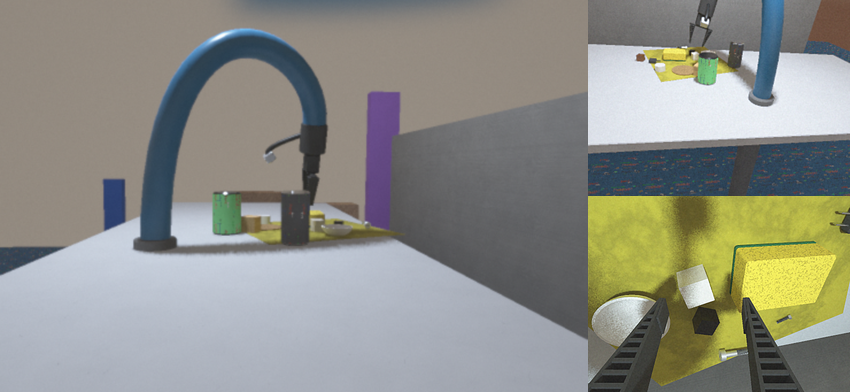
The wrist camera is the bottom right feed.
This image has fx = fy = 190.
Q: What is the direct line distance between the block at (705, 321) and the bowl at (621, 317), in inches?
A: ~4.0 in
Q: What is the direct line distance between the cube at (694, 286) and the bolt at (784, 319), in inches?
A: ~7.2 in
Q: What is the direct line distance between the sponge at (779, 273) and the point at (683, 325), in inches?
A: ~5.8 in
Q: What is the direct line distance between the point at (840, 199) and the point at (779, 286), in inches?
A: ~4.6 in
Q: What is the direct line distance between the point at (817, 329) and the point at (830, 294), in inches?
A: ~3.4 in
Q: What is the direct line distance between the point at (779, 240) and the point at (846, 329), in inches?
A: ~11.4 in
